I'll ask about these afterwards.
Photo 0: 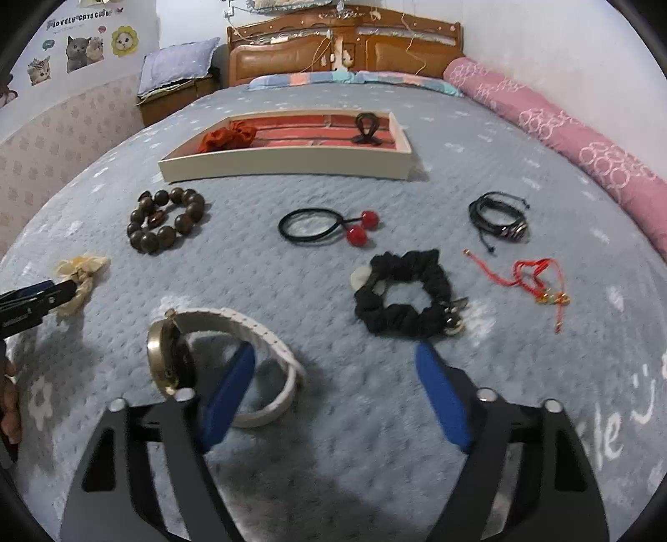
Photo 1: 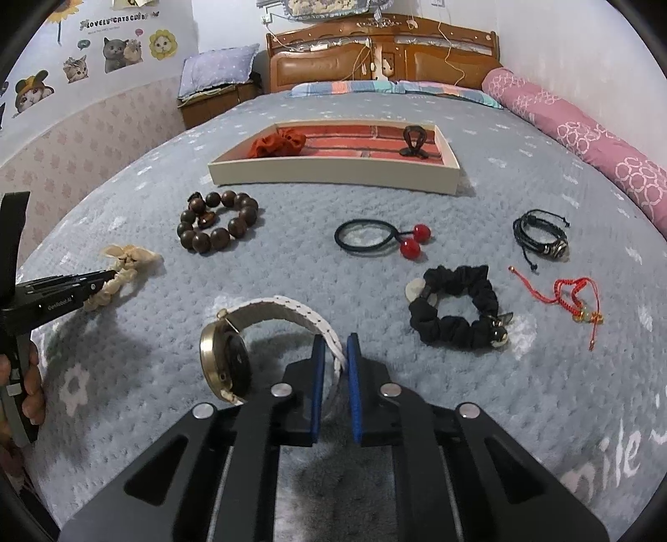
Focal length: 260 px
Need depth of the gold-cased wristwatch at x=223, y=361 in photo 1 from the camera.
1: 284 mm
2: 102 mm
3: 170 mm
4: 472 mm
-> 2
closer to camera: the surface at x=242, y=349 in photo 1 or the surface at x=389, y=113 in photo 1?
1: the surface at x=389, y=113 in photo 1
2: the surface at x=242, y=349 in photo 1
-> 2
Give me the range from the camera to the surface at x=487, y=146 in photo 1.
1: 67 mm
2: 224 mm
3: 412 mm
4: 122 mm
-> 3
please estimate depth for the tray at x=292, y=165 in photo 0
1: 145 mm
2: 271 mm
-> 2
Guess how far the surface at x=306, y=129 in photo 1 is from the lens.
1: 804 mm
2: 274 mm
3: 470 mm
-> 3
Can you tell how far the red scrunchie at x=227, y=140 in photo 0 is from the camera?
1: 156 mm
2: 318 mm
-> 2
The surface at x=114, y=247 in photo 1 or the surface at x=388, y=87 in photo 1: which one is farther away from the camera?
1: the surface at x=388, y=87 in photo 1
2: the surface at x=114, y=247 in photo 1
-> 1
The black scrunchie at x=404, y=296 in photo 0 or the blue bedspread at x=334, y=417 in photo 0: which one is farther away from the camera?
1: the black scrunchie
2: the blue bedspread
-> 1
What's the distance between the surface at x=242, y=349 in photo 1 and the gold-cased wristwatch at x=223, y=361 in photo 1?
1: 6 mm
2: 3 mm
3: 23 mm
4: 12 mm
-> 3
